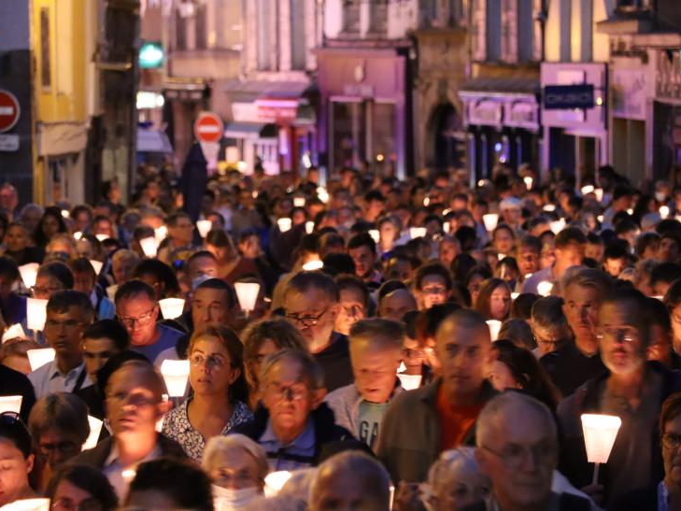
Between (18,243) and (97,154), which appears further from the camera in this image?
(97,154)

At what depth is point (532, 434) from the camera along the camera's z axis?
23.1ft

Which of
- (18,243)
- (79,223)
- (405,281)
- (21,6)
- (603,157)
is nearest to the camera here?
(405,281)

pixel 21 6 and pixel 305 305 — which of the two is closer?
pixel 305 305

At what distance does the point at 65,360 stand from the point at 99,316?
10.4ft

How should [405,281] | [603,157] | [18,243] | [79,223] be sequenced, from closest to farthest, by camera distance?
[405,281] → [18,243] → [79,223] → [603,157]

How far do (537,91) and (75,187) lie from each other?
1081cm

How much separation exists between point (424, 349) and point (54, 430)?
7.10 ft

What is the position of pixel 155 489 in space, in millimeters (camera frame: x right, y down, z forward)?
(-550, 694, 6622)

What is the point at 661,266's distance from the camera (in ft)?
43.8

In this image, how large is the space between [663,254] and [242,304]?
3.49m

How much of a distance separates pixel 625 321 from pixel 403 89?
47842mm

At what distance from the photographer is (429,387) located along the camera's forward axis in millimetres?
8737

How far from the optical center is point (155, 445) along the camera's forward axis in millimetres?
8652

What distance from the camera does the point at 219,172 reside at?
5170 centimetres

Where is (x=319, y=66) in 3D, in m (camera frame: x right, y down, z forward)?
(-0.60, -5.24, 61.84)

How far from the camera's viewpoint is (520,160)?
4806cm

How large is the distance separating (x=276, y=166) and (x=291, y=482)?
58471mm

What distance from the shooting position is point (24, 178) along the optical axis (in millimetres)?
32847

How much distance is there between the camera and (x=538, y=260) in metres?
16.9

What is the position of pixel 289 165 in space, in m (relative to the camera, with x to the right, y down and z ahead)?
(-1.50, -2.61, 64.93)

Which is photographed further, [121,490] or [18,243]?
[18,243]

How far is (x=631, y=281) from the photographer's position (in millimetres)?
13800
